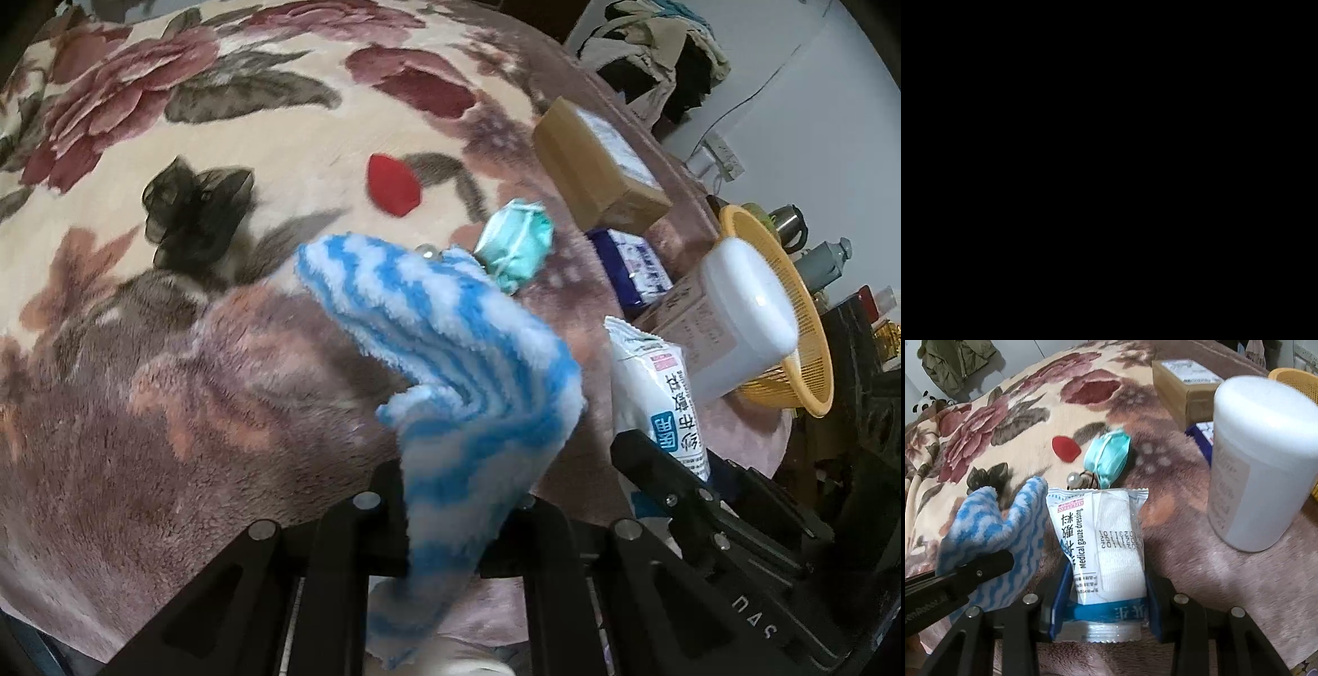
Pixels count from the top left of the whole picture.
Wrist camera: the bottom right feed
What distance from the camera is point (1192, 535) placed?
0.634ft

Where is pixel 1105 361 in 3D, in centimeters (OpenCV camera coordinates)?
(-1.4, -47.5, 51.2)

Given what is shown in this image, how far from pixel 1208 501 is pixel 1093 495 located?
0.140 metres

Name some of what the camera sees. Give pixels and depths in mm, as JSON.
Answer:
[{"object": "teal mask", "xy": [1109, 456], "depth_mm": 226}, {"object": "gauze packet", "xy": [1102, 541], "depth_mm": 96}]

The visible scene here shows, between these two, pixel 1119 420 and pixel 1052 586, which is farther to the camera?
pixel 1119 420

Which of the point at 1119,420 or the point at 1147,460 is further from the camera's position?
the point at 1119,420

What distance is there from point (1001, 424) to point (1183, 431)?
0.578 m

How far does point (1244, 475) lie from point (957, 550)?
192 millimetres

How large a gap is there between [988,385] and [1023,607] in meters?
1.897

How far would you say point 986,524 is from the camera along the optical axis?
0.110 meters

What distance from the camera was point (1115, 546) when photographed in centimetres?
9.6

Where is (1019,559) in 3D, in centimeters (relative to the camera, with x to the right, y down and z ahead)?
(-7.4, 4.1, 14.4)

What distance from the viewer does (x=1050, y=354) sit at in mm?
1203

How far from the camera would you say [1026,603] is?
0.224 ft

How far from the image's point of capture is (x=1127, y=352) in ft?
1.641

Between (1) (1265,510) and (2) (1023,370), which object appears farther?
(2) (1023,370)

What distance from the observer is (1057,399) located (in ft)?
1.548

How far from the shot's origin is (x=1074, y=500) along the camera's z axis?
10.9 cm
